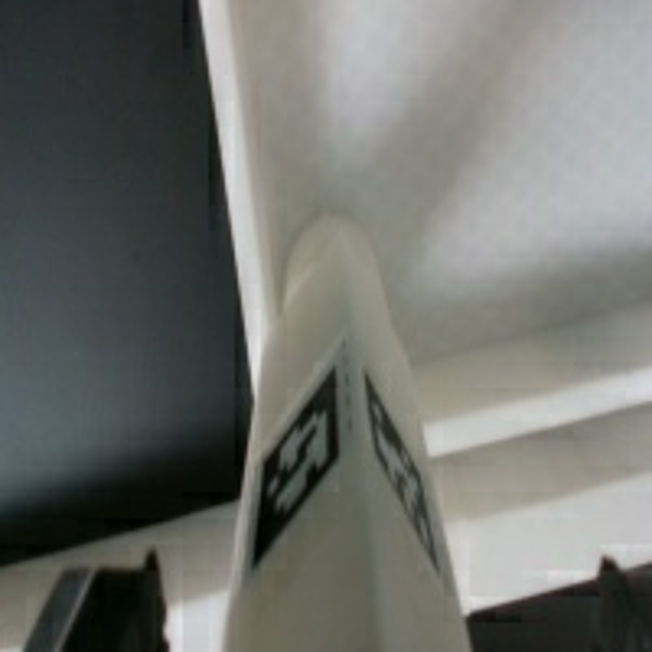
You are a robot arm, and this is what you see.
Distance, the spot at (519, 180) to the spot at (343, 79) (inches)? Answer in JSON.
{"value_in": 2.4}
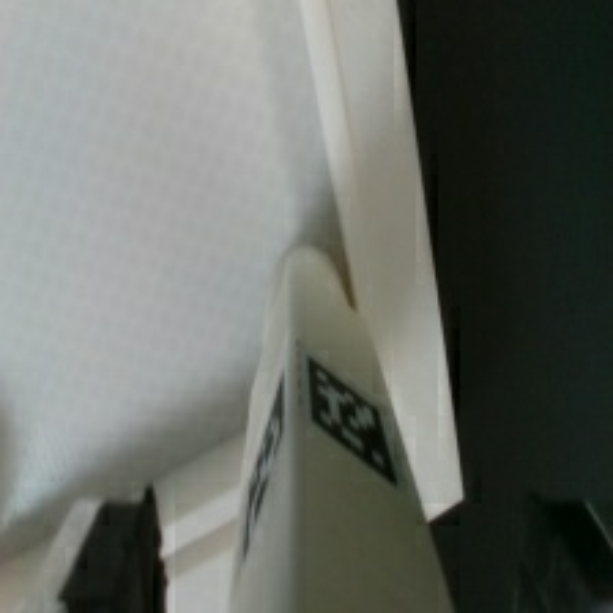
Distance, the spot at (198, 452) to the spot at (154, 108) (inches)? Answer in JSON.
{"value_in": 3.2}
